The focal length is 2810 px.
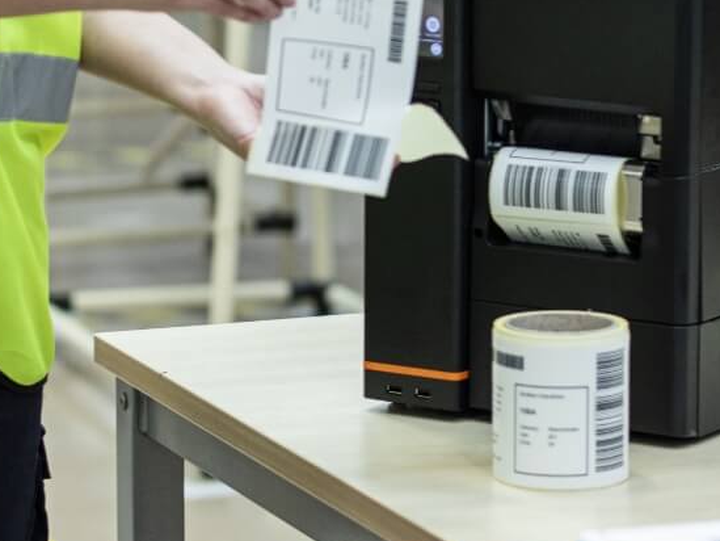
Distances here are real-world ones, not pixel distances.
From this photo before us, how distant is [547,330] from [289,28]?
0.93ft

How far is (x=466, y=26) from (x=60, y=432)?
2.56 meters

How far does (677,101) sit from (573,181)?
0.09 metres

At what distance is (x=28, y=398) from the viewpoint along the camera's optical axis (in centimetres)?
196

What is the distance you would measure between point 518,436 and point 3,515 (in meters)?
0.40

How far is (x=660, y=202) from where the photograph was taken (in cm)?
180

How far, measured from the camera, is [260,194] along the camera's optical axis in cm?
575

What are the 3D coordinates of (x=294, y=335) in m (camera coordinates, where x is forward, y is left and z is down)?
(2.17, 0.05, 0.05)

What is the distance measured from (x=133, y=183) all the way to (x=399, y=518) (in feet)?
11.9

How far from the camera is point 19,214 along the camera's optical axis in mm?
1884

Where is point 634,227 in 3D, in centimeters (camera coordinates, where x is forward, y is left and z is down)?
(181, -17, -3)

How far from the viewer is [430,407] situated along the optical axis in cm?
193

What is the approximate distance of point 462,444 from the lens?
188 cm

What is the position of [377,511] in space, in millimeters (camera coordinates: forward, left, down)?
(1762, -10, 150)

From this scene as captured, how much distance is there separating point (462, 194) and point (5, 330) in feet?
1.05

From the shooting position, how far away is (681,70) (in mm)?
1760

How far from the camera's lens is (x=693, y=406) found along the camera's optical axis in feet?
6.08

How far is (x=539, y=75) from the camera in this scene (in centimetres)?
182
